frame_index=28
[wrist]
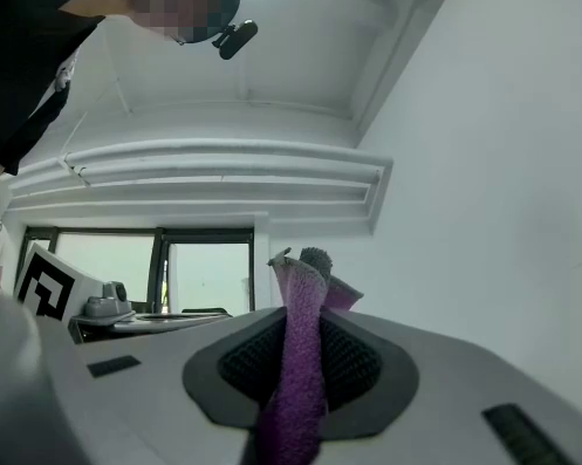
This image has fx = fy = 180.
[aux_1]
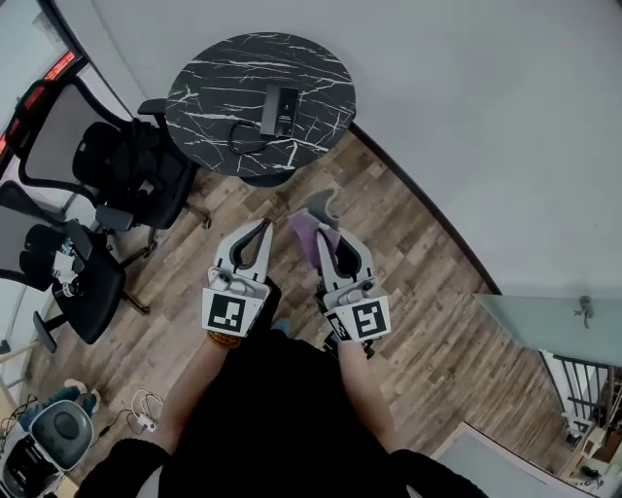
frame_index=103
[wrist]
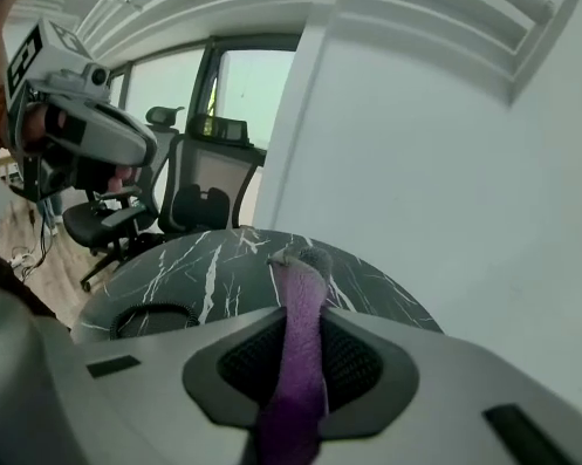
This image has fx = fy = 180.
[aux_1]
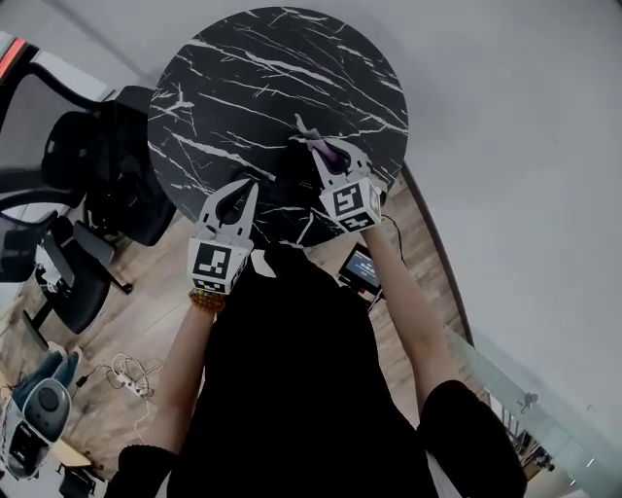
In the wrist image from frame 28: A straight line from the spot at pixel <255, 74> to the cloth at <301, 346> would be 2.14 metres long.
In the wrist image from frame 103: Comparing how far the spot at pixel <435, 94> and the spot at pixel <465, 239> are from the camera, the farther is the spot at pixel <465, 239>.
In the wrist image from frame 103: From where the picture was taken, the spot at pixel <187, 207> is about 0.92 metres away.
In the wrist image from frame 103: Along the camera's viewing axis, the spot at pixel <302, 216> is 0.88 metres out.
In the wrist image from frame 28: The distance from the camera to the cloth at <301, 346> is 0.09 metres.
